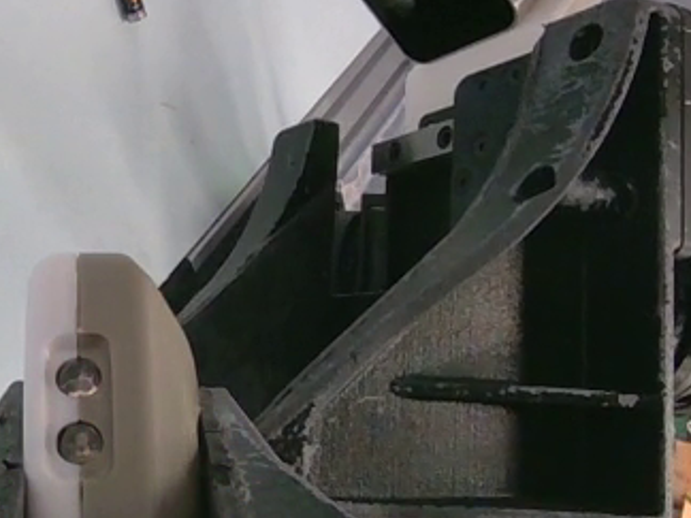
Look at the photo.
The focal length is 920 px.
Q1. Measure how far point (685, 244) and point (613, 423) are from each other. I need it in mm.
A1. 36 mm

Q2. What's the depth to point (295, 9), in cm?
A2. 60.6 cm

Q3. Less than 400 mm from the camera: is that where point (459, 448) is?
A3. yes

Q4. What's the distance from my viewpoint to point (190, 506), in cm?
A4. 10.9 cm

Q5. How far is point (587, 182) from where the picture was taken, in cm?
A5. 18.8 cm

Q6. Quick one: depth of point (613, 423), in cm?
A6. 18.5 cm

